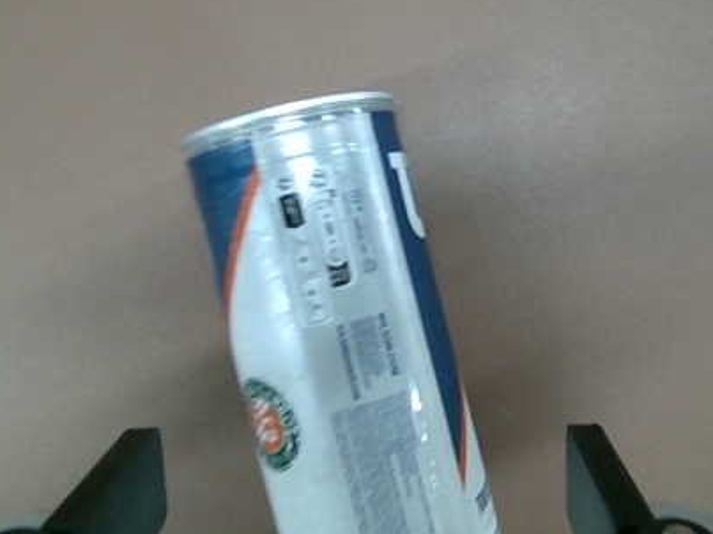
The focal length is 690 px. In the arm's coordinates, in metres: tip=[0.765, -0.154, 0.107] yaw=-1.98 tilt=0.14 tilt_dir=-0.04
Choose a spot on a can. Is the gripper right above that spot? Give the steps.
Can: at (374, 469)
Going straight down, the gripper lands at: (382, 384)
Offset right in the picture ≈ -0.003 m
Offset up in the picture ≈ -0.026 m
Picture right, in the arm's axes = (cos(yaw), sin(yaw)) = (cos(-1.98), sin(-1.98)) = (-0.398, -0.917)
Picture up, in the arm's axes = (-sin(yaw), cos(yaw)) = (0.917, -0.398)
Move = offset right * picture right + offset up * picture up = -0.003 * (-0.398, -0.917) + (-0.026) * (0.917, -0.398) = (-0.023, 0.013) m
Target = tip + move = (0.765, -0.154) + (-0.023, 0.013) = (0.742, -0.141) m
Length of the move = sqrt((-0.023)^2 + 0.013^2) = 0.026 m
Lined up (within 0.02 m)? 0.026 >= 0.02, so no
